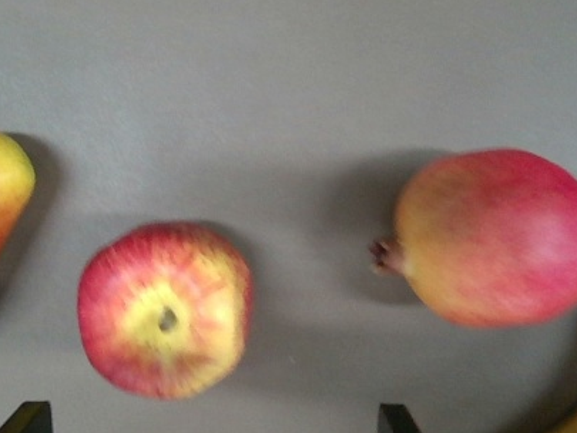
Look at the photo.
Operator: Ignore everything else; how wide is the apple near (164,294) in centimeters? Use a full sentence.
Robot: Edge to edge, the apple near (164,294) spans 6.6 cm.
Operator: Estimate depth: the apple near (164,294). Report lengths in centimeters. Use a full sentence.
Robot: From where the picture was taken, the apple near (164,294) is about 20.8 cm away.
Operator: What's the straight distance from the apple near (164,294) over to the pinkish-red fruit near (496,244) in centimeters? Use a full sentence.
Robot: The distance of the apple near (164,294) from the pinkish-red fruit near (496,244) is about 12.3 cm.
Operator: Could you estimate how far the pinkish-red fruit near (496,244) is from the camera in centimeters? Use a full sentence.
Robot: Along the camera's viewing axis, the pinkish-red fruit near (496,244) is 19.8 cm out.
